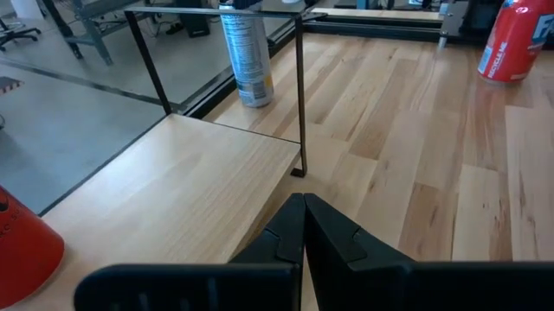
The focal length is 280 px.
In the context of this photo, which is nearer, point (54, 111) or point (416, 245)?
point (416, 245)

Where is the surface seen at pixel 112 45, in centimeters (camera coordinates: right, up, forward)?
(-206.7, 139.9, 344.3)

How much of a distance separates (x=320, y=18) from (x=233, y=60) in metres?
0.376

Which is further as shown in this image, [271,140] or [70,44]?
[70,44]

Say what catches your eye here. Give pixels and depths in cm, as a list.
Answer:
- shelf board [168, 194]: 27.6 cm

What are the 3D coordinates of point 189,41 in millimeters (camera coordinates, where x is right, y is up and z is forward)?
(-1054, 1366, 3279)

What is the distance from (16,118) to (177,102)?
141.2 centimetres

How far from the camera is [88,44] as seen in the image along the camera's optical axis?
302.6 cm

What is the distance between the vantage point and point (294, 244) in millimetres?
66

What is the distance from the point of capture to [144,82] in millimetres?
2593

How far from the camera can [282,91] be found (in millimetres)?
488

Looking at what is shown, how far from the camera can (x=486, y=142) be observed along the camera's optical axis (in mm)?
342

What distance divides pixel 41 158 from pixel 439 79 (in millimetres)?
2388

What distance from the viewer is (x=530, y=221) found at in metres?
0.260

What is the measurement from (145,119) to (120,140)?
25.5 cm

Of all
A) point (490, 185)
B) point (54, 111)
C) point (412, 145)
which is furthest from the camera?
point (54, 111)

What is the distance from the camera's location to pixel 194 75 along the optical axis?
8.505 ft

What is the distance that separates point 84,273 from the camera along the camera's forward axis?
0.222 meters
